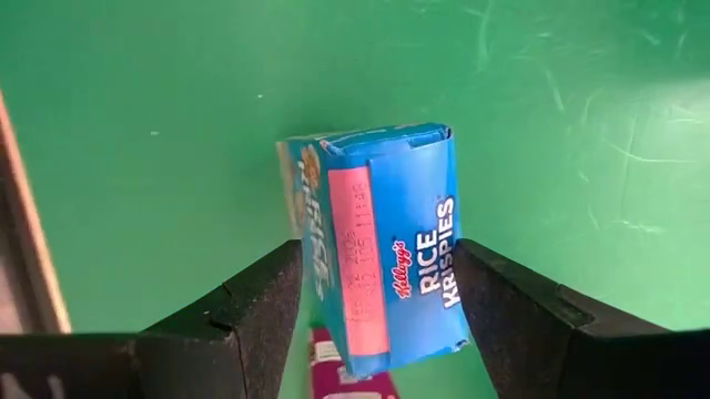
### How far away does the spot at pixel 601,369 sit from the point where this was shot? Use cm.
5.2 cm

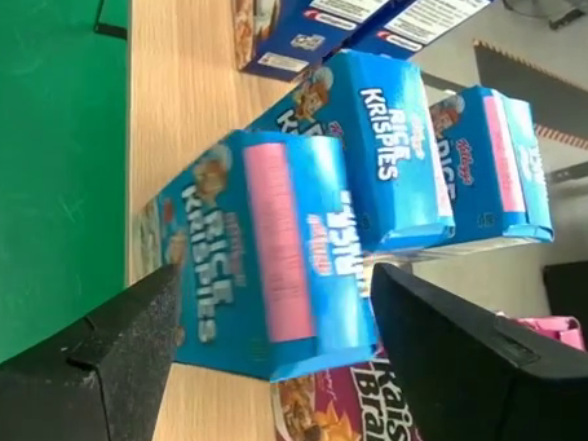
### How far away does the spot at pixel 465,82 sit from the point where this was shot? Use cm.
225.1 cm

